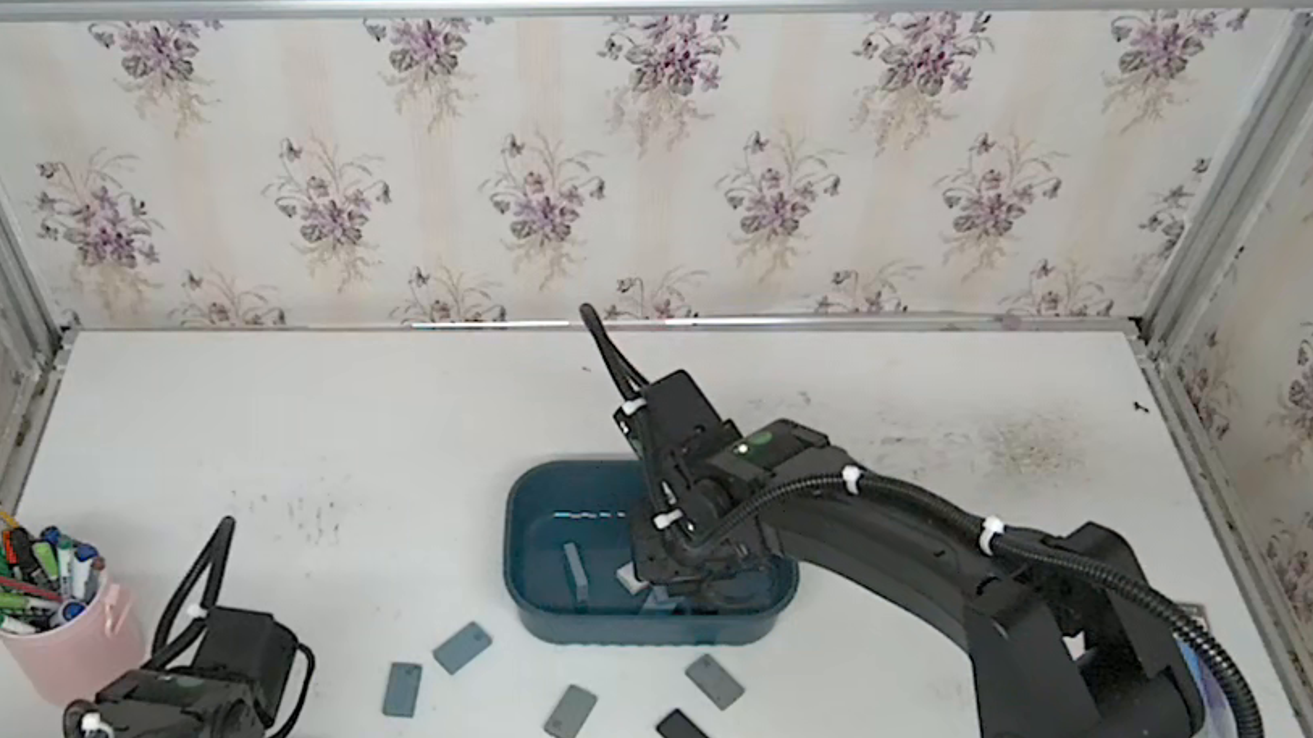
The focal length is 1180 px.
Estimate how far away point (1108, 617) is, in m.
0.59
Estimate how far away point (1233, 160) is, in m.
1.10
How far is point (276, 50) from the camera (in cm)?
102.9
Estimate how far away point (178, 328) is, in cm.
124.0
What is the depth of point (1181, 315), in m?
1.22
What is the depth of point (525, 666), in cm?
97.3
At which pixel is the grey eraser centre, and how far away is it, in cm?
(574, 704), 94.9 cm
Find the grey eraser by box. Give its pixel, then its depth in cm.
(722, 690), 96.2 cm
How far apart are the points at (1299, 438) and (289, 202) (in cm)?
96.2
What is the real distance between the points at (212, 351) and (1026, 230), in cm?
84.5
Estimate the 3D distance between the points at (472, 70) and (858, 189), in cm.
39.4
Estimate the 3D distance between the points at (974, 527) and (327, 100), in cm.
72.0
